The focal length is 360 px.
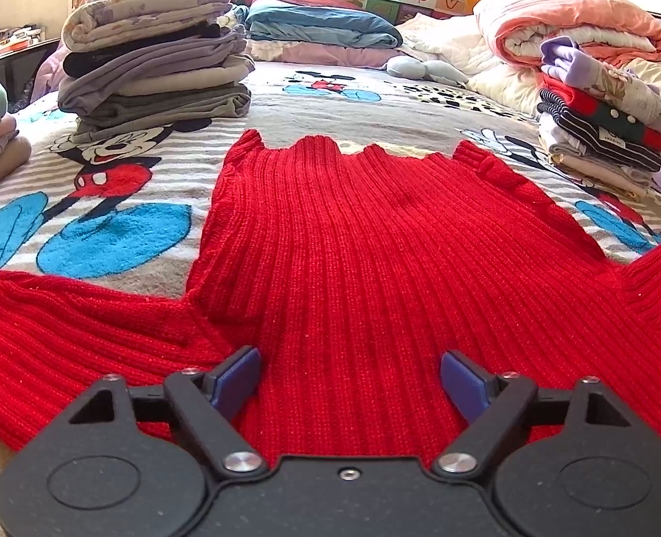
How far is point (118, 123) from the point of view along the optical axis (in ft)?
1.257

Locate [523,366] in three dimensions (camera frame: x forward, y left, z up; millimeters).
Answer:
(149, -90, -46)

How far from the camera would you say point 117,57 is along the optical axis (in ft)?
1.142

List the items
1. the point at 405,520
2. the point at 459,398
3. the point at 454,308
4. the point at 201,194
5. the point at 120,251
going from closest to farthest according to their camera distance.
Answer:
the point at 405,520
the point at 459,398
the point at 454,308
the point at 120,251
the point at 201,194

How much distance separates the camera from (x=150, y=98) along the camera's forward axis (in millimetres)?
400

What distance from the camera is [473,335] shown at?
16.2 centimetres

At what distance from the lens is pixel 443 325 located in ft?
0.542

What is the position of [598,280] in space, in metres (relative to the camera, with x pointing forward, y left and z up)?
(0.200, -0.183, -0.008)

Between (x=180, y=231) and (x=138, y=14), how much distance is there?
37.2cm

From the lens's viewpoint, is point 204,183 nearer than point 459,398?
No

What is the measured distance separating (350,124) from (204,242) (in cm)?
32.3

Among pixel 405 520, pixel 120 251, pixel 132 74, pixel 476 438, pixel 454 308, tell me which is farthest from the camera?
pixel 132 74

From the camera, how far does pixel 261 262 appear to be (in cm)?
18.2

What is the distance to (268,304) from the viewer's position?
166 millimetres

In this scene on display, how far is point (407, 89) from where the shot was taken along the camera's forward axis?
2.472 feet

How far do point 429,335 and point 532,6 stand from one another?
1.016 metres

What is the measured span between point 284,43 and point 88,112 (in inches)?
35.28

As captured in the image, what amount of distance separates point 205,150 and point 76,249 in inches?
6.99

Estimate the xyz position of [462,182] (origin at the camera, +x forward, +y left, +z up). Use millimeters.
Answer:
(300, -116, 77)

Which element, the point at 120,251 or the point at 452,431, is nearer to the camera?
the point at 452,431

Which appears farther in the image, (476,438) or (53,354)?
(53,354)

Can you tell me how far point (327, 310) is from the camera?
166 millimetres

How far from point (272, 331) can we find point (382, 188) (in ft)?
0.530
